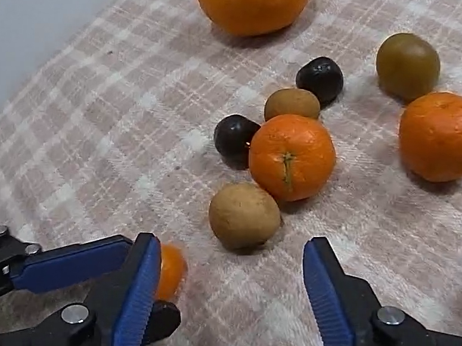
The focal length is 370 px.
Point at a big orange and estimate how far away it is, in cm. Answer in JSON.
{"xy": [292, 158], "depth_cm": 14.4}
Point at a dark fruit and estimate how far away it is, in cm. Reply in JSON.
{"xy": [319, 75], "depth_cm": 17.8}
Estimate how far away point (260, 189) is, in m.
0.15
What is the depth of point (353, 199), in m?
0.16
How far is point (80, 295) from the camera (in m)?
0.17
